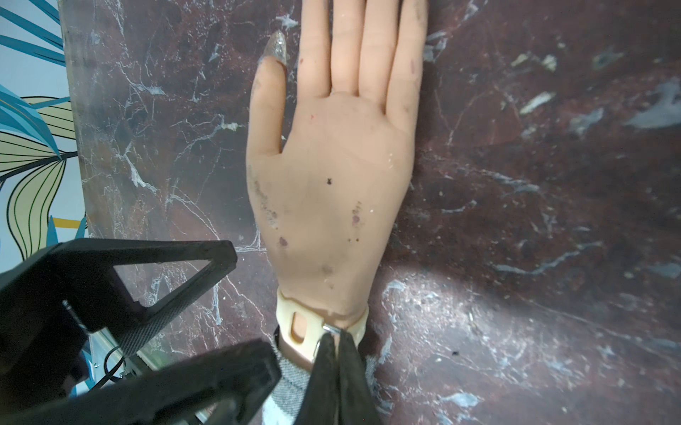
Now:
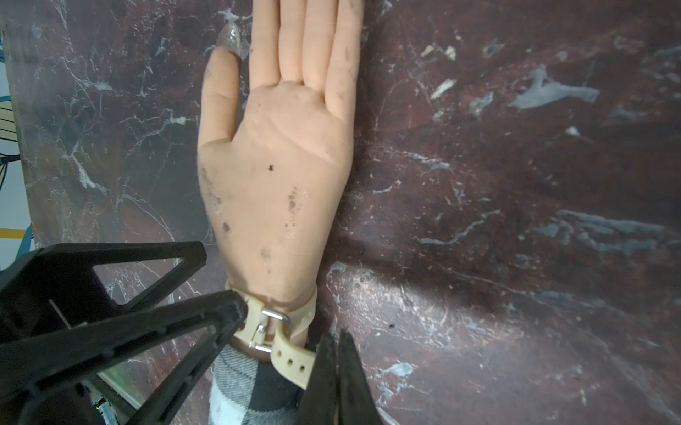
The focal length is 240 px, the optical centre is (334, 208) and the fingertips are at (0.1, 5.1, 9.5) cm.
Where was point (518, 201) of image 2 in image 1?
[627, 234]
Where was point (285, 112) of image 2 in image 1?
[343, 125]
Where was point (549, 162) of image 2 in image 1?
[675, 191]
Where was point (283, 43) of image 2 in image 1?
[336, 53]
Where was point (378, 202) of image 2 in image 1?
[448, 222]
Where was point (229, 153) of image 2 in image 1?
[281, 164]
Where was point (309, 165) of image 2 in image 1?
[373, 180]
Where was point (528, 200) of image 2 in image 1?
[642, 233]
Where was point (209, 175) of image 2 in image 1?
[262, 189]
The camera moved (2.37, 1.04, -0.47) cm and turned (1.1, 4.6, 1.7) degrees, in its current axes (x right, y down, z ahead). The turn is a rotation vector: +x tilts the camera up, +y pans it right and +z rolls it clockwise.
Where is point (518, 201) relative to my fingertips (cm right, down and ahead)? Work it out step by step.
Same point in image 1: (627, 234)
Lens distortion: small
Without the rotation = (627, 234) rotated by (-1.1, -4.6, -1.7) degrees = (584, 229)
Parallax in x = 584 - 518 = 66 px
Pixels from centre = 584 - 334 = 250 px
Depth = (focal length · move right - pixels from centre · move ahead) / parallax = (240 · 2.37 - 250 · (-0.47)) / 66 = (568.8 - (-117.5)) / 66 = 686.3 / 66 = 10.4 cm
Right of the camera = (x - centre x) · depth / focal length = (518 - 334) · 10.4 / 240 = 8.0 cm
Down from the camera = (y - centre y) · depth / focal length = (201 - 208) · 10.4 / 240 = -0.3 cm
Offset = (right, down, depth) - fingertips = (8.0, -0.3, 10.4) - (0.1, 5.1, 9.5) = (7.9, -5.4, 0.9) cm
Would the fingertips close on that exact spot? no
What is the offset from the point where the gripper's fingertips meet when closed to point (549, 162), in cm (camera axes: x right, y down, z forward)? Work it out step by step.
Same point in image 1: (675, 191)
Lens distortion: small
Without the rotation = (675, 191) rotated by (-1.1, -4.6, -1.7) degrees = (622, 188)
Parallax in x = 622 - 549 = 73 px
Pixels from centre = 622 - 334 = 288 px
Depth = (focal length · move right - pixels from centre · move ahead) / parallax = (240 · 2.37 - 288 · (-0.47)) / 73 = (568.8 - (-135.36)) / 73 = 704.16 / 73 = 9.6 cm
Right of the camera = (x - centre x) · depth / focal length = (549 - 334) · 9.6 / 240 = 8.6 cm
Down from the camera = (y - centre y) · depth / focal length = (162 - 208) · 9.6 / 240 = -1.8 cm
Offset = (right, down, depth) - fingertips = (8.6, -1.8, 9.6) - (0.1, 5.1, 9.5) = (8.5, -6.9, 0.1) cm
Would the fingertips close on that exact spot? no
